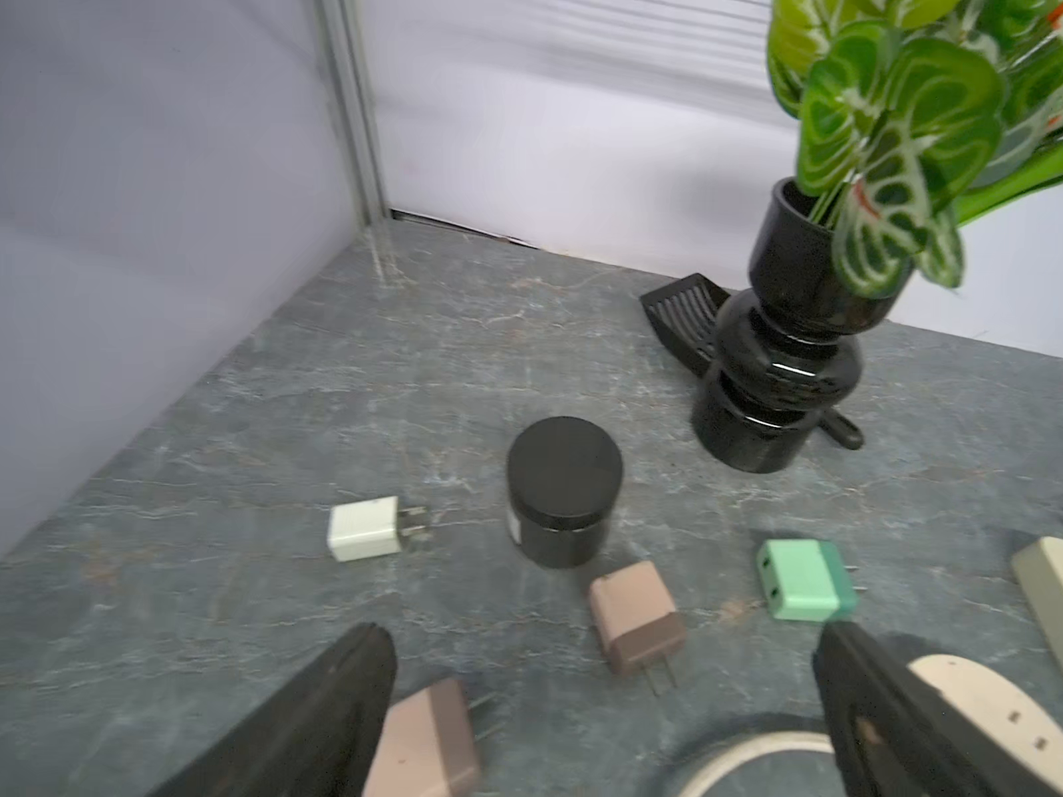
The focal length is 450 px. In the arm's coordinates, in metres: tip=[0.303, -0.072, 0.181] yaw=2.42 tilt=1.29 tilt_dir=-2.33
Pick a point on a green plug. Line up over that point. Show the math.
Green plug: pixel (809, 590)
Spot straight below the gripper: (543, 786)
Gap right in the image ≈ 0.149 m
Gap up in the image ≈ 0.083 m
Image right, in the arm's axes = (cos(yaw), sin(yaw)) = (cos(2.42), sin(2.42)) = (-0.751, 0.661)
Image up, in the arm's axes = (-sin(yaw), cos(yaw)) = (-0.661, -0.751)
Move = gap right * image right + gap up * image up = 0.149 * (-0.751, 0.661) + 0.083 * (-0.661, -0.751) = (-0.167, 0.036) m
New position = tip + move = (0.303, -0.072) + (-0.167, 0.036) = (0.136, -0.036) m
Distance to move = sqrt((-0.167)^2 + 0.036^2) = 0.171 m
Lined up to begin with (within 0.02 m)? 0.171 >= 0.02, so no
